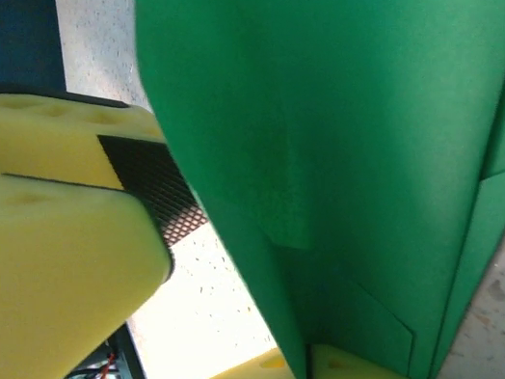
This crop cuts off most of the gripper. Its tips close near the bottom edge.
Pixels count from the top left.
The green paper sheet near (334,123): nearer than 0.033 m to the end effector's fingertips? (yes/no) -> no
